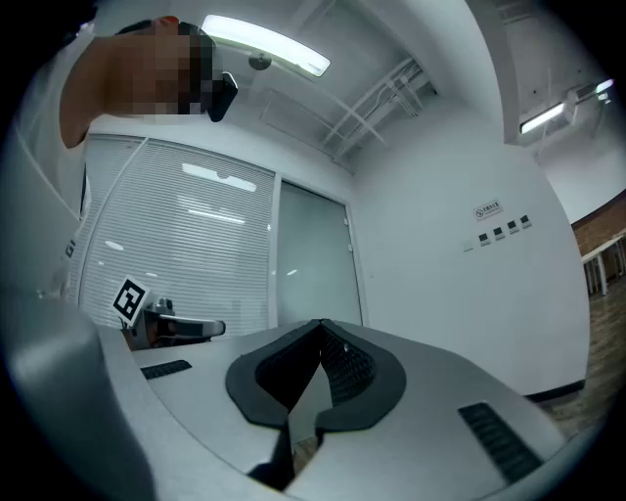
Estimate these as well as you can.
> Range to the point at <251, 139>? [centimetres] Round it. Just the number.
126
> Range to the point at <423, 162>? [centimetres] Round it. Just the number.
125
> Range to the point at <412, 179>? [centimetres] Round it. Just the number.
136
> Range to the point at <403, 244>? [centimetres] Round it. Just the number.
137
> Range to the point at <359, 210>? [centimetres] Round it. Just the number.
193
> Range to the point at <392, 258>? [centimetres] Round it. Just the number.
145
